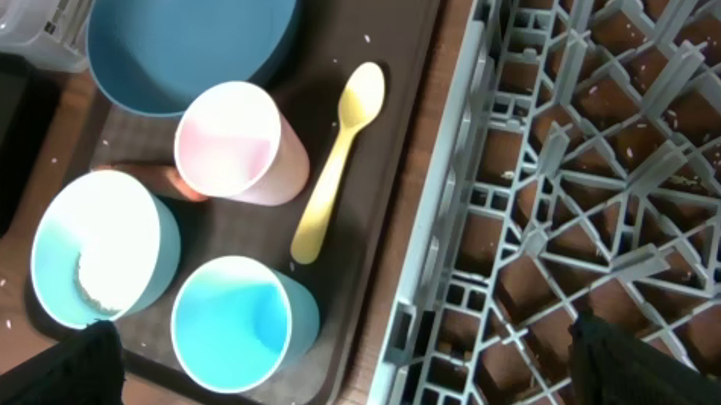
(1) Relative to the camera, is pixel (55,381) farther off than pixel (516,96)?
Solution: No
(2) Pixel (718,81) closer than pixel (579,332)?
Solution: No
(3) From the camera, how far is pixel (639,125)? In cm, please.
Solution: 32.3 cm
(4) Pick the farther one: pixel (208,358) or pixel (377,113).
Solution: Pixel (377,113)
